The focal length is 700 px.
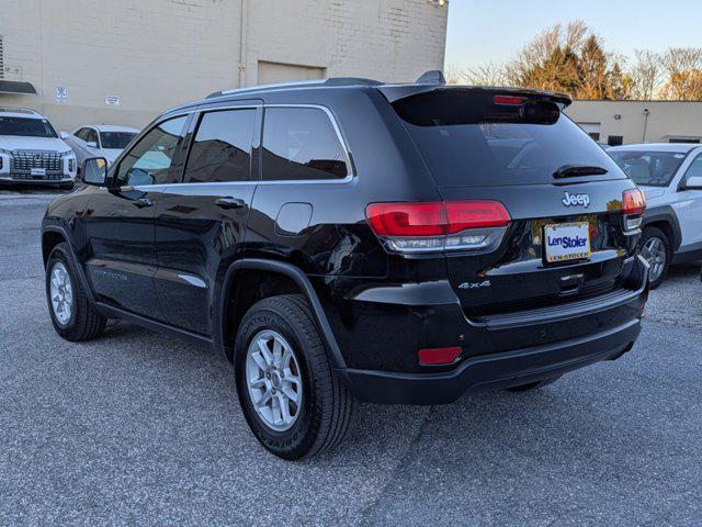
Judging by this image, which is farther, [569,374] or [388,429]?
[569,374]

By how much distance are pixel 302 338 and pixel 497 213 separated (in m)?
1.03

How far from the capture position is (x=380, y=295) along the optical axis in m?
2.91

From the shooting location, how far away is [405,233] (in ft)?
9.42

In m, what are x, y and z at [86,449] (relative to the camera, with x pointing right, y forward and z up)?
(-1.33, 3.52, -0.93)

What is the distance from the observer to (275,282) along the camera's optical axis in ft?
11.7

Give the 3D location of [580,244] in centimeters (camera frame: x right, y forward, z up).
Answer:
(109, 333, 9)

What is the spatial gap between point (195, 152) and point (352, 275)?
66.5 inches

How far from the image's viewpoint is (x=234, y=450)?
3564mm

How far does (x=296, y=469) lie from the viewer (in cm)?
338

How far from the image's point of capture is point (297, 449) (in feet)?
11.0

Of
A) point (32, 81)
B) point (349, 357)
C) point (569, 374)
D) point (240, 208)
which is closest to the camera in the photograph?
point (349, 357)

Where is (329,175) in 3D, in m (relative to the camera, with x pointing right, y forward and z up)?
(-0.10, 3.24, 0.41)

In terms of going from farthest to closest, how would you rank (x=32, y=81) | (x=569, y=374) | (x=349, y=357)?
(x=32, y=81) > (x=569, y=374) > (x=349, y=357)

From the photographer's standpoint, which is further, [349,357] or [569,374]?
[569,374]

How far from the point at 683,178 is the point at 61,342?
22.4 feet

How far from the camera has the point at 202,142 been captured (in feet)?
13.8

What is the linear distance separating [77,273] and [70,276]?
16 centimetres

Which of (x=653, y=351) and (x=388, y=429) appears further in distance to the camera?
(x=653, y=351)

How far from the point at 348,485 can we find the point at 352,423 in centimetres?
28

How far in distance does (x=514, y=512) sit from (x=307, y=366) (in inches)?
43.1

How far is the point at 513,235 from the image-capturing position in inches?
120

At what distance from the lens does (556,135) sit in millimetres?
3613
